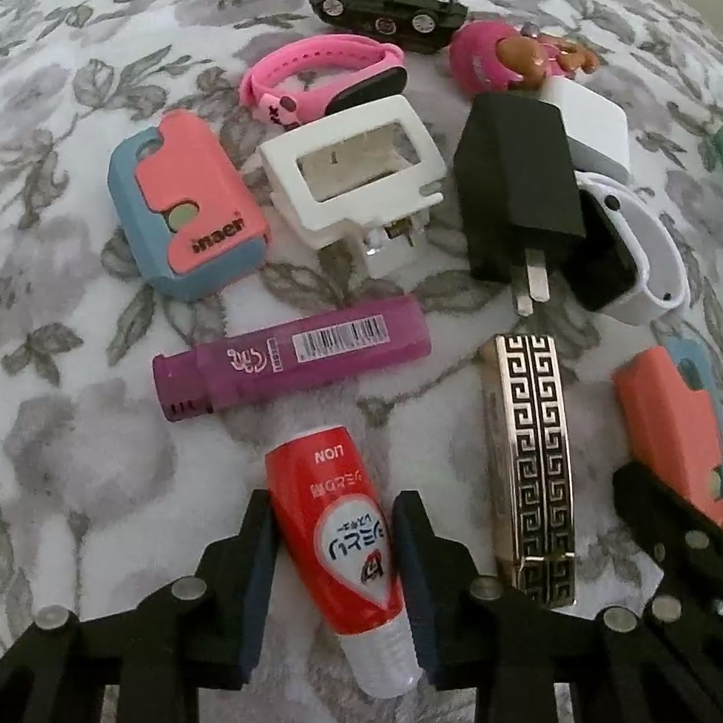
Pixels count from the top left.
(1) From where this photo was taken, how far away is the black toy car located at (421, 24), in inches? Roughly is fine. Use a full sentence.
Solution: From where the picture was taken, the black toy car located at (421, 24) is about 6in away.
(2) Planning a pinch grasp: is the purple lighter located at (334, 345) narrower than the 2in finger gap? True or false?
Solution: true
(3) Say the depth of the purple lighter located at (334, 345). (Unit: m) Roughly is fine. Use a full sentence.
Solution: The estimated depth of the purple lighter located at (334, 345) from the camera is 0.13m.
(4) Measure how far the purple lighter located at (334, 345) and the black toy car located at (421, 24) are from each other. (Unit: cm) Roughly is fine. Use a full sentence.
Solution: The actual distance between the purple lighter located at (334, 345) and the black toy car located at (421, 24) is close to 16cm.
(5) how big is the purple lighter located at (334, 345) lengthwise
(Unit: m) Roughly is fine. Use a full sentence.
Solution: The longest measurement of the purple lighter located at (334, 345) is around 0.08m.
